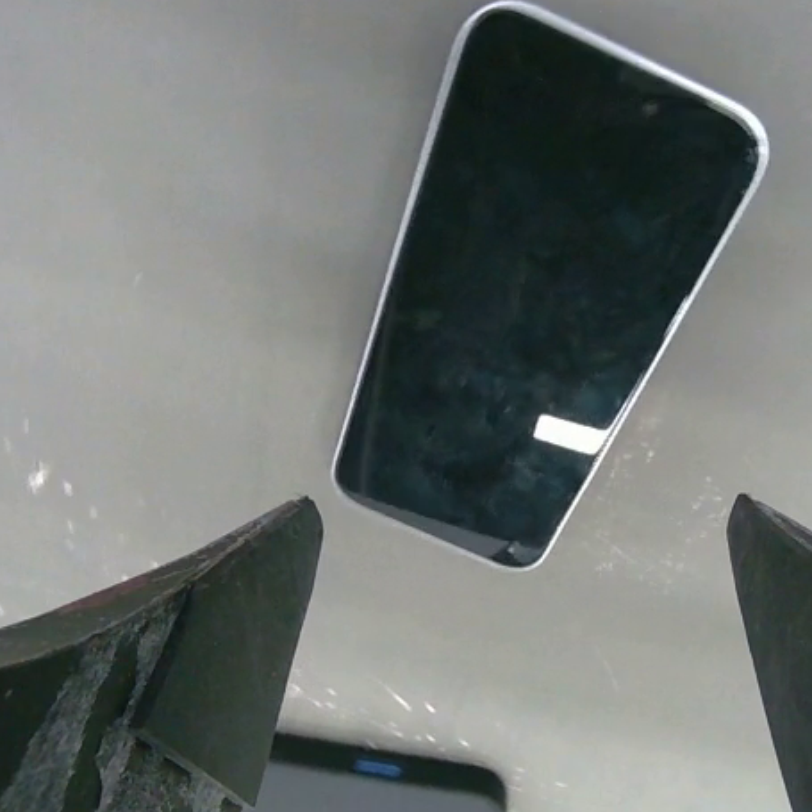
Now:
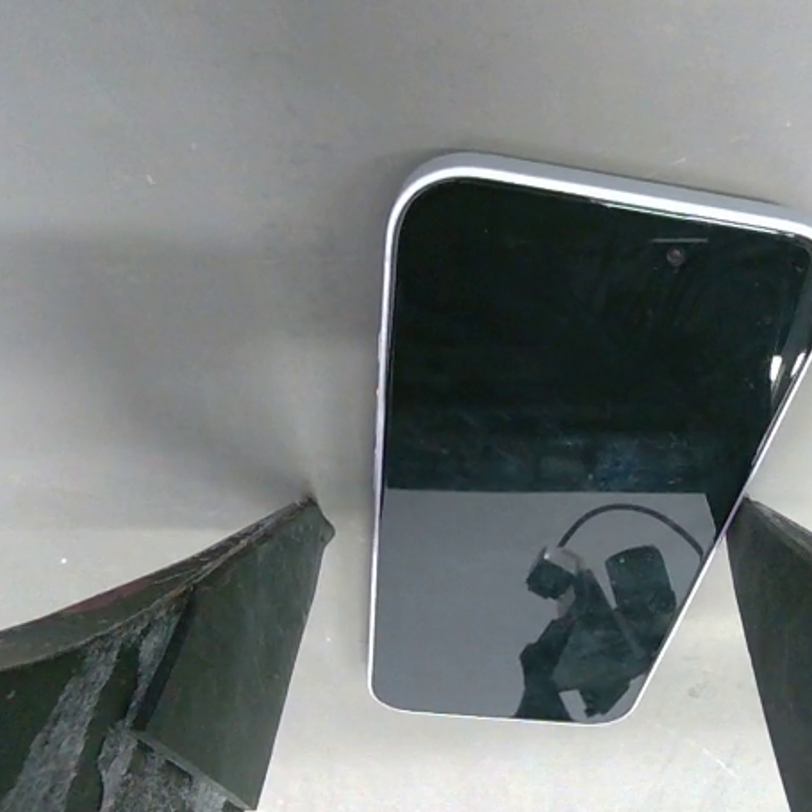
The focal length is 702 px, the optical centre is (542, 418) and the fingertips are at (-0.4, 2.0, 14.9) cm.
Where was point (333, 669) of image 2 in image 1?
[305, 456]
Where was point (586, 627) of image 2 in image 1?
[520, 453]
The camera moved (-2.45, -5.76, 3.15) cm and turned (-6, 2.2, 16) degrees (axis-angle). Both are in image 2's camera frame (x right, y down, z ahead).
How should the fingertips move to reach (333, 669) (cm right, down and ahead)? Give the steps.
Same point in image 1: (305, 456)
Lens distortion: small
With the camera's turn undone = (305, 456) rotated by (6, -2.2, -16) degrees = (286, 452)
Disparity in y = 452 - 669 = -217 px
Pixels from centre = 452 - 418 = 34 px
Depth = (focal length * move down - pixels from centre * move ahead) / disparity = (702 * (-5.76) - 34 * 3.15) / (-217) = (-4043.52 - 107.1) / (-217) = -4150.62 / (-217) = 19.1 cm
Right of the camera = (x - centre x) * depth / focal length = (333 - 542) * 19.1 / 702 = -5.7 cm
Down from the camera = (y - centre y) * depth / focal length = (669 - 418) * 19.1 / 702 = 6.8 cm
Offset = (right, down, depth) - fingertips = (-5.7, 6.8, 19.1) - (-0.4, 2.0, 14.9) = (-5.3, 4.8, 4.2) cm
Would closing now pinch that exact spot? no
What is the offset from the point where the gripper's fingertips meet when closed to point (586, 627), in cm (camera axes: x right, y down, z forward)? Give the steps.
Same point in image 1: (520, 453)
Lens distortion: small
With the camera's turn undone = (520, 453) rotated by (6, -2.2, -16) degrees = (494, 389)
Disparity in y = 389 - 627 = -238 px
Pixels from centre = 389 - 418 = -29 px
Depth = (focal length * move down - pixels from centre * move ahead) / disparity = (702 * (-5.76) - (-29) * 3.15) / (-238) = (-4043.52 - (-91.35)) / (-238) = -3952.17 / (-238) = 16.6 cm
Right of the camera = (x - centre x) * depth / focal length = (586 - 542) * 16.6 / 702 = 1.0 cm
Down from the camera = (y - centre y) * depth / focal length = (627 - 418) * 16.6 / 702 = 4.9 cm
Offset = (right, down, depth) - fingertips = (1.0, 4.9, 16.6) - (-0.4, 2.0, 14.9) = (1.4, 2.9, 1.7) cm
Would closing now pinch that exact spot? no
